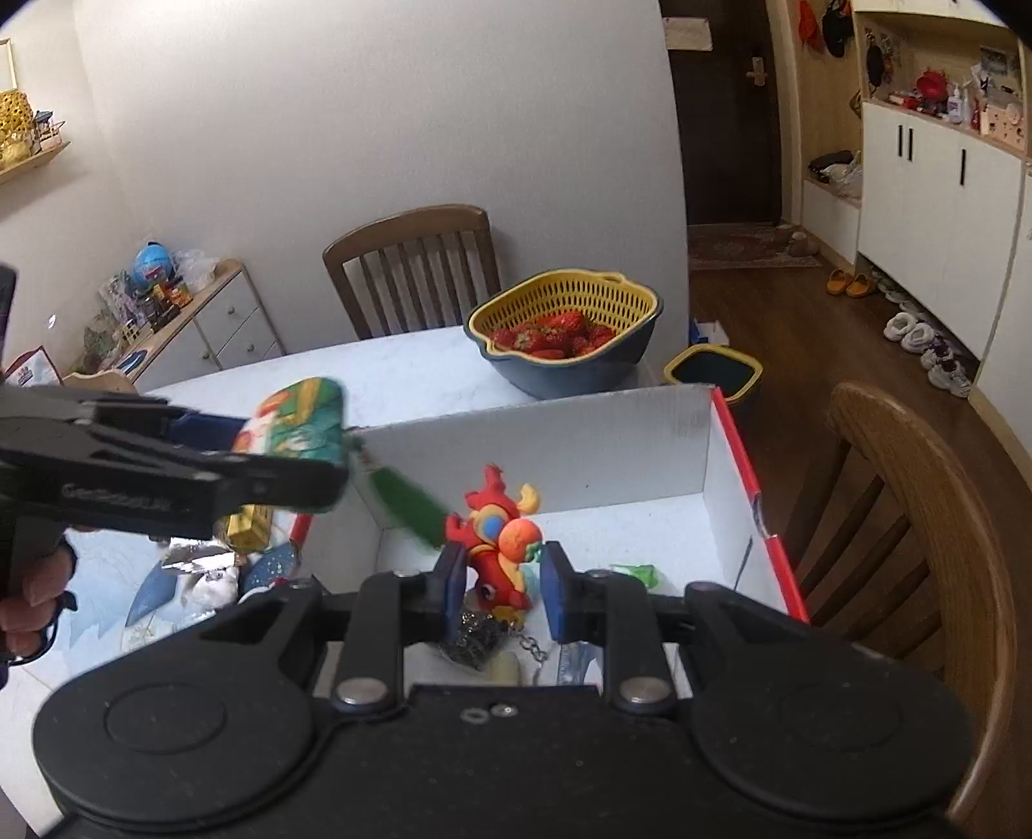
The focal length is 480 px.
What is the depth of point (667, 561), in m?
0.331
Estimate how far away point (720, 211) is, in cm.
250.4
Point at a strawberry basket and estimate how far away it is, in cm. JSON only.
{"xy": [611, 301], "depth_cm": 51.7}
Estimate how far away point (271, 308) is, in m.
1.370
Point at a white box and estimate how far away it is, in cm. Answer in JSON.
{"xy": [639, 476], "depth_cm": 35.8}
